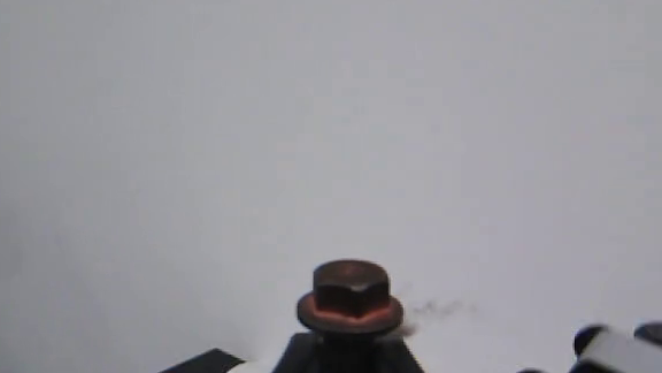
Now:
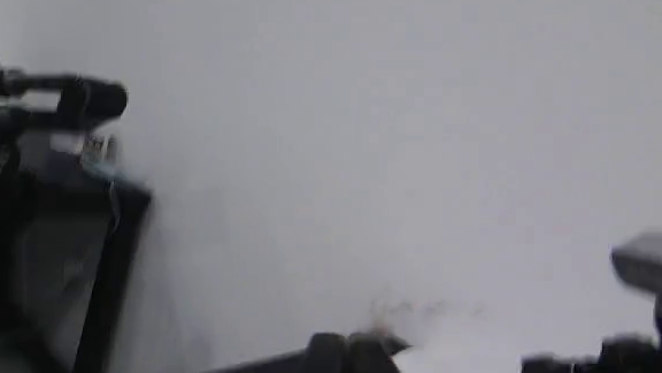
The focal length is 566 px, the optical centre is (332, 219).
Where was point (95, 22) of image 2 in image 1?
out of view
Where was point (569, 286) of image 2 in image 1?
hidden
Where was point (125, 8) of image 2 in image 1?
out of view
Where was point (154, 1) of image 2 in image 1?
out of view
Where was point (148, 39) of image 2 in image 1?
out of view
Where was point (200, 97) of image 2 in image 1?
out of view
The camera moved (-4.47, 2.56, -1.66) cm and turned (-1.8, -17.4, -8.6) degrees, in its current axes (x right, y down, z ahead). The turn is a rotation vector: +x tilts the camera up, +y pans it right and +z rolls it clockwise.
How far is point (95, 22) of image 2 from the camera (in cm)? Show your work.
In image 1: out of view, so can't triangulate
Depth ~ 96.5 cm
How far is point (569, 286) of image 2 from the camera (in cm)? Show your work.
In image 1: hidden, so can't triangulate
Depth ~ 54.8 cm
